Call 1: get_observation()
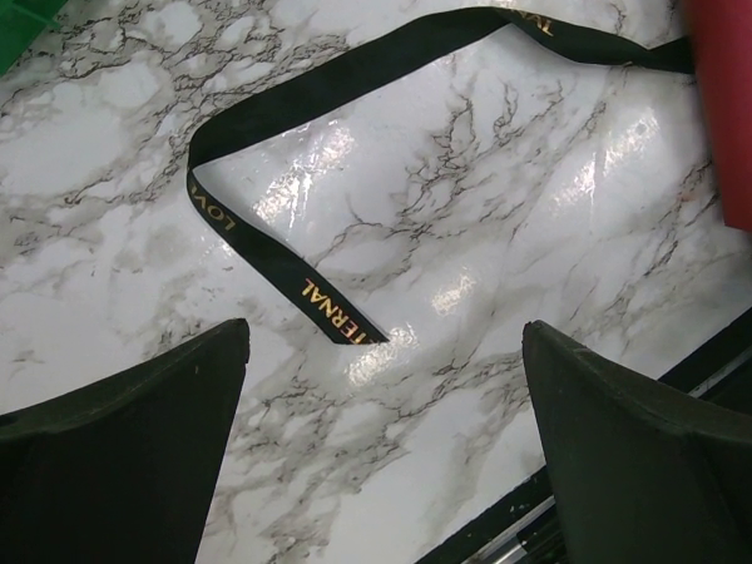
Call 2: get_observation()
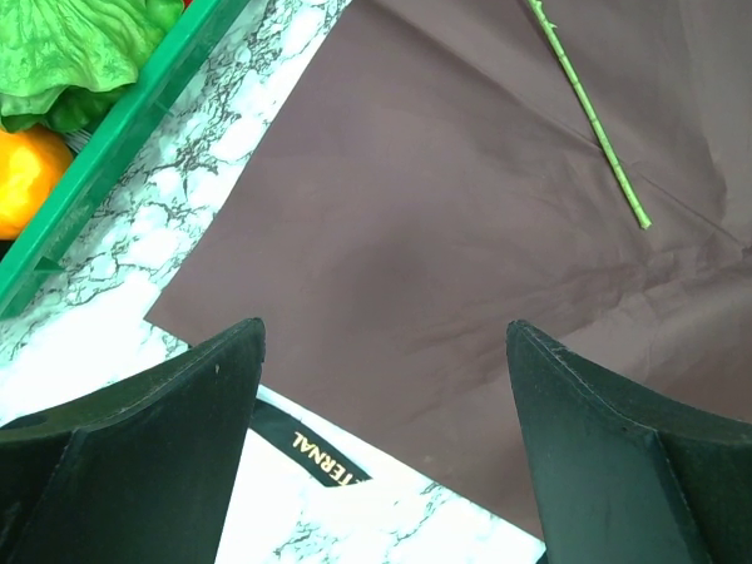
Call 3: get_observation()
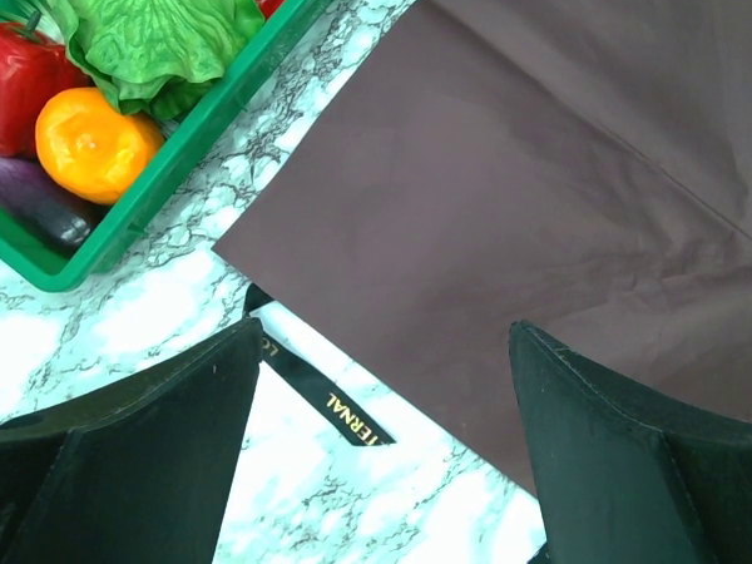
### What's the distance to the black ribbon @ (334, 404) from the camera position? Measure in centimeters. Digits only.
38.5

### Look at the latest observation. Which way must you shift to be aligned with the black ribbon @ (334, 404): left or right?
left

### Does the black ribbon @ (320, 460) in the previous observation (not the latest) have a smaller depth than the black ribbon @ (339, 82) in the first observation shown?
nope

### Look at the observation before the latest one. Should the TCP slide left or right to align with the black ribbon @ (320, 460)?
left

